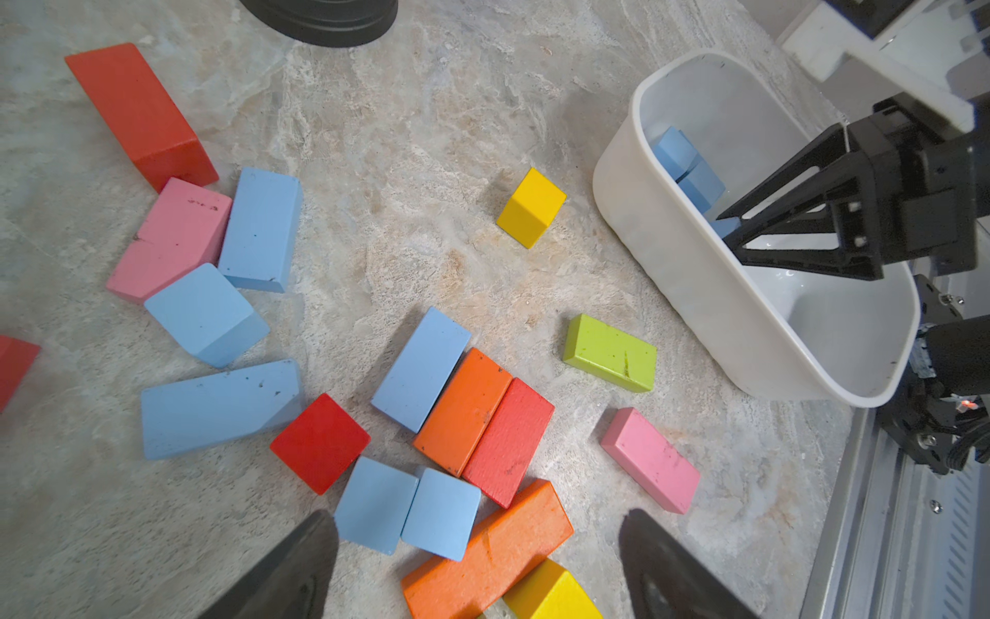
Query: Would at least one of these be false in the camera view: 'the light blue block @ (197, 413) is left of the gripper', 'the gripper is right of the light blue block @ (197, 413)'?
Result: No.
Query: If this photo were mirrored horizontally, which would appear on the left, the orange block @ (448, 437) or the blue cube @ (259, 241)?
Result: The orange block.
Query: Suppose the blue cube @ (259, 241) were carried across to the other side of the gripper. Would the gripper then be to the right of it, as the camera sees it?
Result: No.
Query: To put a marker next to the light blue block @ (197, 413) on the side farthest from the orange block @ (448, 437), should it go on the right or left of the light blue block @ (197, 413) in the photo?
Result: Left.
